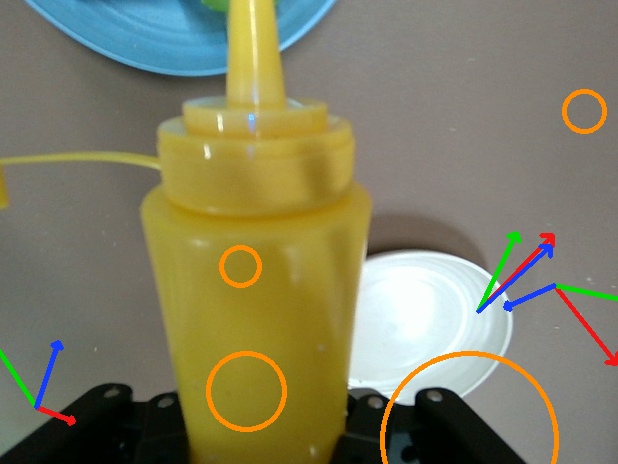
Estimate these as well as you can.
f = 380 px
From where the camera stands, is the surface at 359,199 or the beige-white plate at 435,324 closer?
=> surface at 359,199
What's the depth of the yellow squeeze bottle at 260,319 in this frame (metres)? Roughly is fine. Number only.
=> 0.07
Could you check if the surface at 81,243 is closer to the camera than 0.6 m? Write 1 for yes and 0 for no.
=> 1
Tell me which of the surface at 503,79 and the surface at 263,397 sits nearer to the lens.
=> surface at 263,397
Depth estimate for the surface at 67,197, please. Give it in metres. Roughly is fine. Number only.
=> 0.25
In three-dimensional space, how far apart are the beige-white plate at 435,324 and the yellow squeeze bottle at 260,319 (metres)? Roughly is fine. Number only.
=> 0.30
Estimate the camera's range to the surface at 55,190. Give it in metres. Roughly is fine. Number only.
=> 0.24
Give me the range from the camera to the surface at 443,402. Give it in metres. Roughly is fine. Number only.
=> 0.10
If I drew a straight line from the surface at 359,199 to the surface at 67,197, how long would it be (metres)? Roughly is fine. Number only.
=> 0.20
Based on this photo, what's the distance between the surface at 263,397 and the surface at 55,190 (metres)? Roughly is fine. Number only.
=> 0.24
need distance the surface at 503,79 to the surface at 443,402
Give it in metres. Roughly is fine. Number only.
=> 0.21
